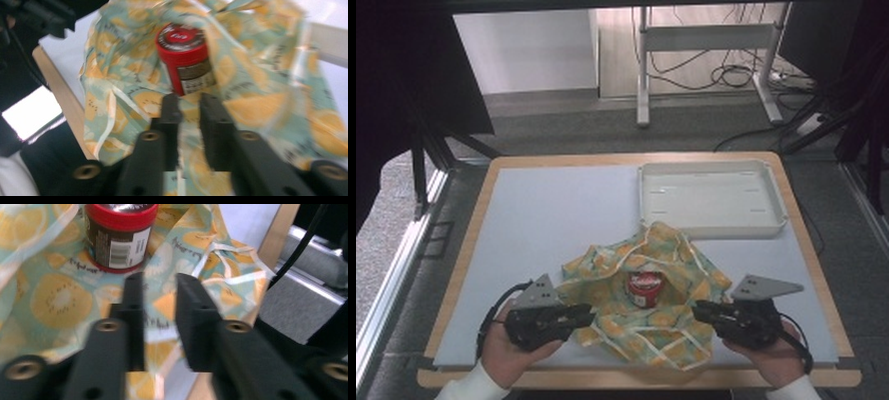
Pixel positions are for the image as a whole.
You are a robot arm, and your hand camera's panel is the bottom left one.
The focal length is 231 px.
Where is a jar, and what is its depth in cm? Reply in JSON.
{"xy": [120, 223], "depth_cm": 18.2}
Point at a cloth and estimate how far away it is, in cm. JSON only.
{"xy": [53, 298], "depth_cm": 18.3}
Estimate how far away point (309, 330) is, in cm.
104.3
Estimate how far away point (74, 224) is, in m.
0.235
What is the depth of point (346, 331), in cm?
38.3
